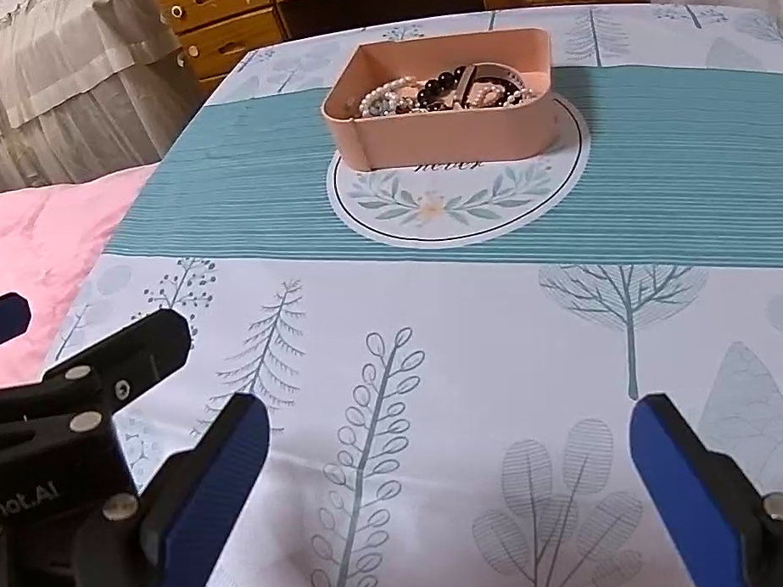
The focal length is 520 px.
How wide must the gripper open to fit around the pink tray?
0.189 metres

Find the distance between the pink tray and the camera.
0.352 metres

